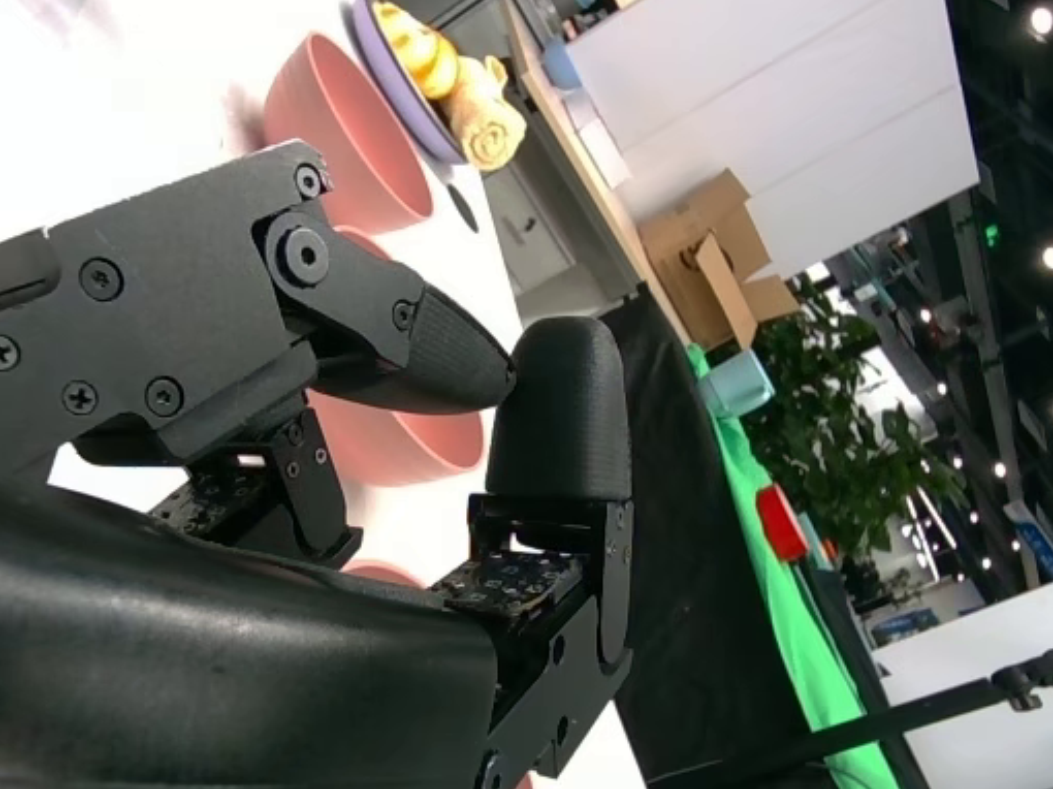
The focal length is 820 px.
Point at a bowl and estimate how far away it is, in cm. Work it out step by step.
Pixel: (323, 102)
Edge pixels: (284, 64), (408, 224)
Apparent size = √((408 − 284)² + (224 − 64)²) = 202 px
True size ≈ 10.8 cm
Distance = focal length × true size ÷ apparent size = 820 × 10.8 ÷ 202 = 43.8 cm
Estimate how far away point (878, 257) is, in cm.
427.2
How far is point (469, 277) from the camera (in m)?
0.724
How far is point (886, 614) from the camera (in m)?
4.177
